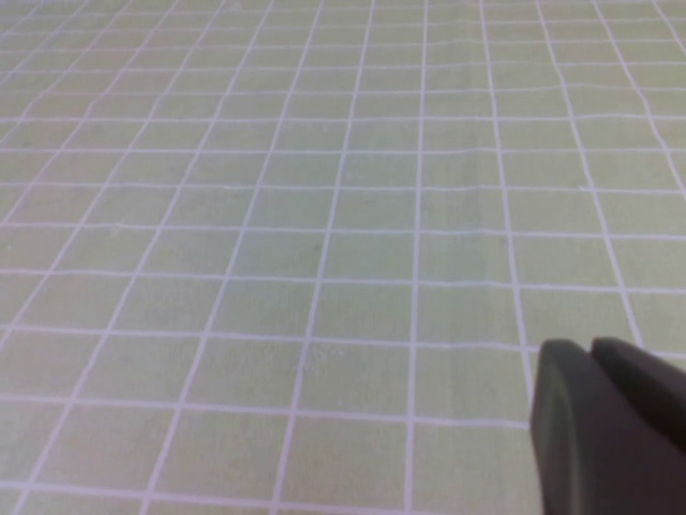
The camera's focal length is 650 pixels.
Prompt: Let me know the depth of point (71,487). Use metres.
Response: 0.266 metres

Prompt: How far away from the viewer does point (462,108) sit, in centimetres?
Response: 50.2 centimetres

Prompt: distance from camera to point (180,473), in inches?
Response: 10.5 inches

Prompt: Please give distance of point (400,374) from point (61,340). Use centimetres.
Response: 17.1 centimetres

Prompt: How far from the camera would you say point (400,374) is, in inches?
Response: 11.8 inches

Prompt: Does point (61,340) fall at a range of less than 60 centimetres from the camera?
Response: yes

